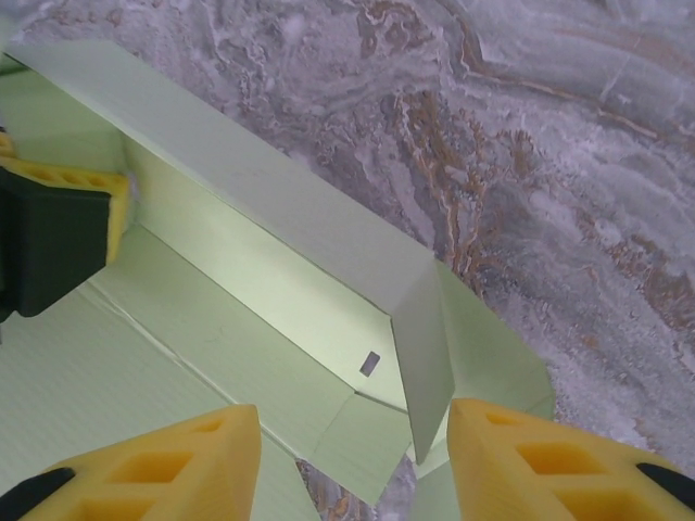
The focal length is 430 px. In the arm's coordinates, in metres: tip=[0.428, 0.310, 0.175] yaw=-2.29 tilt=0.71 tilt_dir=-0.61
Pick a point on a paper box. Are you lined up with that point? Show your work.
Paper box: at (256, 288)
Spot straight below the gripper: (376, 397)
Gap right in the picture: about -0.054 m
Gap up in the picture: about 0.051 m
Picture right, in the arm's axes = (cos(yaw), sin(yaw)) = (cos(-2.29), sin(-2.29)) = (-0.659, -0.752)
Picture up, in the arm's axes = (-sin(yaw), cos(yaw)) = (0.752, -0.659)
Move = gap right * picture right + gap up * picture up = -0.054 * (-0.659, -0.752) + 0.051 * (0.752, -0.659) = (0.074, 0.007) m
Target = tip + move = (0.428, 0.310) + (0.074, 0.007) = (0.502, 0.317) m
Distance to move = sqrt(0.074^2 + 0.007^2) = 0.074 m
Lined up (within 0.02 m)? 0.074 >= 0.02, so no
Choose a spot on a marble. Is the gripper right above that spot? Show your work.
Marble: at (517, 132)
Spot straight below the gripper: (376, 397)
Gap right in the picture: about 0.093 m
Gap up in the picture: about 0.155 m
Picture right, in the arm's axes = (cos(yaw), sin(yaw)) = (cos(-2.29), sin(-2.29)) = (-0.659, -0.752)
Picture up, in the arm's axes = (-sin(yaw), cos(yaw)) = (0.752, -0.659)
Move = gap right * picture right + gap up * picture up = 0.093 * (-0.659, -0.752) + 0.155 * (0.752, -0.659) = (0.055, -0.172) m
Target = tip + move = (0.428, 0.310) + (0.055, -0.172) = (0.483, 0.138) m
Distance to move = sqrt(0.055^2 + (-0.172)^2) = 0.181 m
Lined up (within 0.02 m)? 0.181 >= 0.02, so no
